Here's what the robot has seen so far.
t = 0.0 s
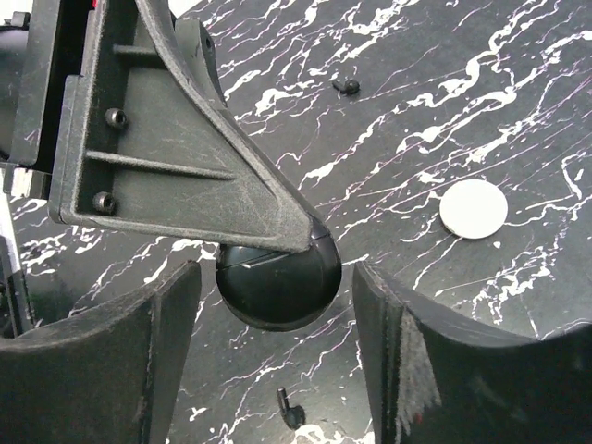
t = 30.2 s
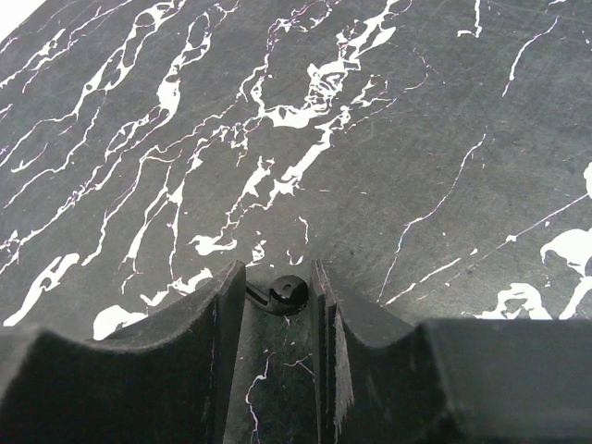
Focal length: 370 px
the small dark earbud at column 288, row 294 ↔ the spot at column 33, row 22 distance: 30.6 cm
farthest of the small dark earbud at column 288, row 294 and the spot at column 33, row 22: The spot at column 33, row 22
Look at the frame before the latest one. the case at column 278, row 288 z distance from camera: 13.3 cm
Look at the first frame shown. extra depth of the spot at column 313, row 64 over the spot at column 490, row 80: 7.7 cm
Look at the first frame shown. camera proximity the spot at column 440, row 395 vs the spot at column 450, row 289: The spot at column 440, row 395
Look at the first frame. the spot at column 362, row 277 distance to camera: 13.3 cm
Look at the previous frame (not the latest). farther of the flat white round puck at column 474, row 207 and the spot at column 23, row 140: The flat white round puck at column 474, row 207
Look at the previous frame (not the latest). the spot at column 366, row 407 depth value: 26.9 cm
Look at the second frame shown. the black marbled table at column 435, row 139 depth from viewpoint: 16.6 cm
